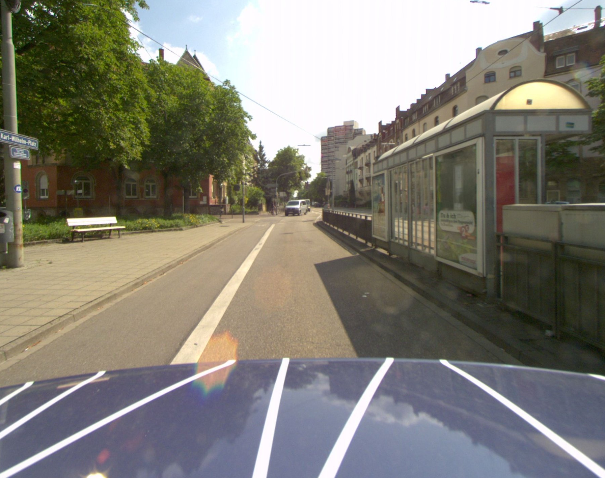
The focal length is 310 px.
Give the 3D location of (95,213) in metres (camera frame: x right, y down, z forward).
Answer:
(-20.54, -2.53, 29.13)

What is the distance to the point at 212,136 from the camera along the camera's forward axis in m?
18.9

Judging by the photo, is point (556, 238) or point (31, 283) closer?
point (556, 238)

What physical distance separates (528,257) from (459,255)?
3.67 feet

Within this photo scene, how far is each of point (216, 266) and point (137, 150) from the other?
9.39 metres

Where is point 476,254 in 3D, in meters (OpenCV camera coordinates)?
(2.32, 0.19, 4.31)

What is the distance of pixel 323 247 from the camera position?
11.3 m

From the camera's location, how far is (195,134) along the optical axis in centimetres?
2107

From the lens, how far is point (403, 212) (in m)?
7.04

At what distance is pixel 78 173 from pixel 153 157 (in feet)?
55.2

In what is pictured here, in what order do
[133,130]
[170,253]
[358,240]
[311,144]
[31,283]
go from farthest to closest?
[311,144] → [133,130] → [358,240] → [170,253] → [31,283]

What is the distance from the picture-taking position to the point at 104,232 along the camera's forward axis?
1134 cm

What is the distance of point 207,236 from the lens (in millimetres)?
14708

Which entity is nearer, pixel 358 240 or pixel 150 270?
pixel 150 270

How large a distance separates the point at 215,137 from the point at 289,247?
1168 cm

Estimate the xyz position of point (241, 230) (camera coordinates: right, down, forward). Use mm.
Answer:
(-3921, -574, 19168)

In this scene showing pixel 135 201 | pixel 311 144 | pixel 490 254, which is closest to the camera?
pixel 490 254

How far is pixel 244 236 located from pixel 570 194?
36.5 meters

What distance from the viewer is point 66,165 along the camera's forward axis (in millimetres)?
26830

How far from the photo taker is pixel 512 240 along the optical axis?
150 inches

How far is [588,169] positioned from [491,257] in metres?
39.8

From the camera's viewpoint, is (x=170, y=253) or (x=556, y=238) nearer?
(x=556, y=238)

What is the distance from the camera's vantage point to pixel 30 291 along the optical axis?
5549 mm
